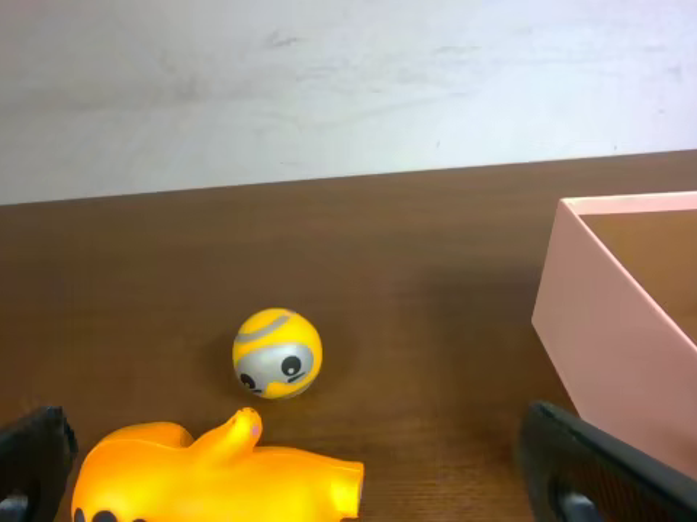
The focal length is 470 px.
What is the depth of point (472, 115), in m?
0.57
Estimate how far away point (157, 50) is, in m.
0.55
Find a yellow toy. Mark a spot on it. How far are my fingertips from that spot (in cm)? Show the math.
Where the fingertips would meet: pixel (293, 428), depth: about 9.5 cm
Yellow toy: pixel (156, 479), depth: about 21.3 cm
Ahead = object depth - fingertip depth = 21.3 - 9.5 = 11.8 cm
Right of the fingertips: about -6.4 cm
Down from the fingertips: about 6.5 cm
Total distance = sqrt(ahead^2 + right^2 + down^2) = sqrt(11.8^2 + (-6.4)^2 + 6.5^2) = 14.9 cm
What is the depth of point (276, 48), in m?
0.54
